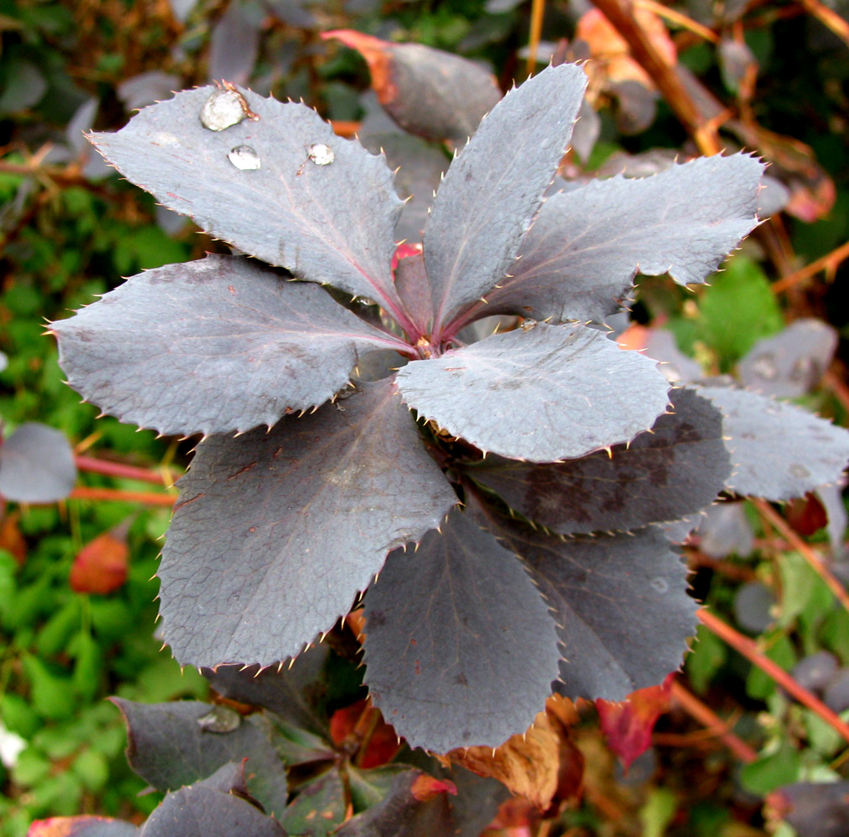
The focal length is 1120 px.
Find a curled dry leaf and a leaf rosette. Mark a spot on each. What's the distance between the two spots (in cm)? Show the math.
Curled dry leaf: at (521, 762), depth ≈ 13.6 cm
Leaf rosette: at (414, 411), depth ≈ 12.2 cm
Difference in the image plane ≈ 4.5 cm
Depth difference = 13.6 - 12.2 = 1.4 cm
Distance = √(difference in the image plane² + depth difference²) = √(4.5² + 1.4²) = 4.7 cm
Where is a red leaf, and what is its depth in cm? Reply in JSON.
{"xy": [633, 720], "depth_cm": 15.4}
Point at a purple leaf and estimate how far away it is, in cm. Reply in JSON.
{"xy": [213, 347], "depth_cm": 10.9}
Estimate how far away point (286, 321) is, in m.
0.115
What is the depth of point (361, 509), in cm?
11.0
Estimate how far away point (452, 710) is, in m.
0.118
